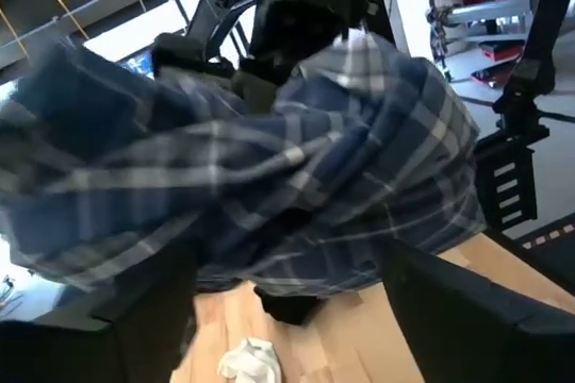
Input: State the lateral offset of the plaid cloth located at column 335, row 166 with respect to the gripper tips. (Unit: centimeters)
Output: right by 1.3 centimeters
Input: What is the forward (approach-axis) distance from the jaw tips to the plaid cloth (centimeters)?
Output: 0.6 centimeters
Input: How should the TCP move vertically in its camera image, up or down, to point straight at the plaid cloth?
Output: up
